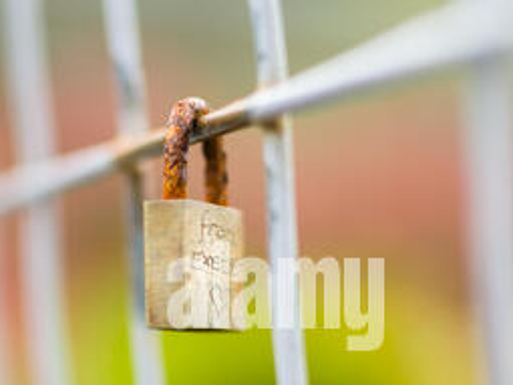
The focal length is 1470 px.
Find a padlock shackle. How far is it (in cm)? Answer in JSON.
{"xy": [178, 154], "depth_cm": 33.7}
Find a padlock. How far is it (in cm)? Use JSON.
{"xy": [192, 236], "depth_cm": 32.0}
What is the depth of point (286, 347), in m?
0.34
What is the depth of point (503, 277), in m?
0.27
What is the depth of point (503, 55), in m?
0.26
